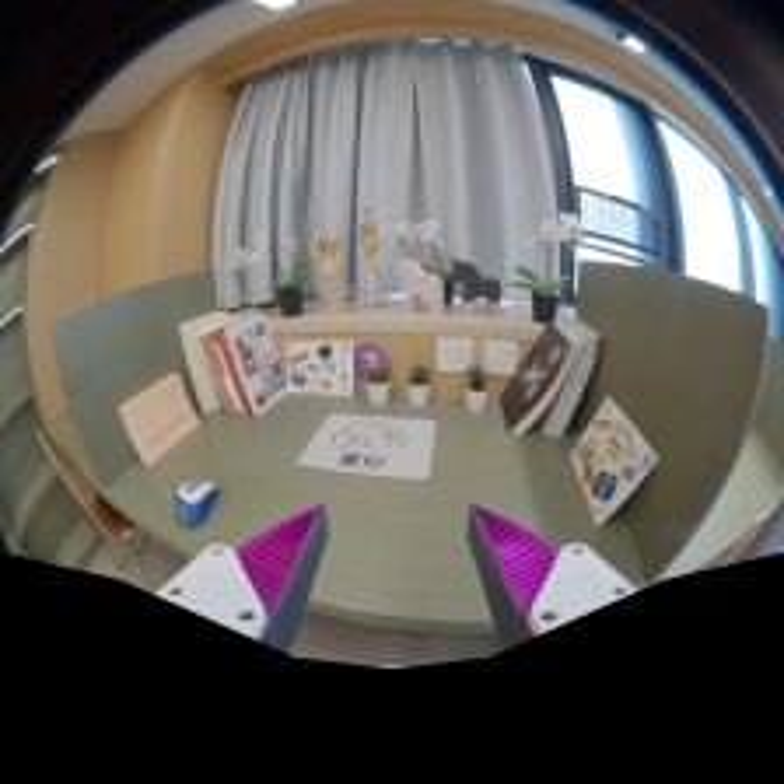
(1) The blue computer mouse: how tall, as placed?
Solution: 40 mm
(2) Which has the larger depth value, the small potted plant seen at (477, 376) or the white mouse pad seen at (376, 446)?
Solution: the small potted plant
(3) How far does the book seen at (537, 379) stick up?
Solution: 201 mm
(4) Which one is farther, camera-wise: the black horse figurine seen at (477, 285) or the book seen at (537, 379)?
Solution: the black horse figurine
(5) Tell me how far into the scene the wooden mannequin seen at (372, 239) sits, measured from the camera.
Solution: 842 mm
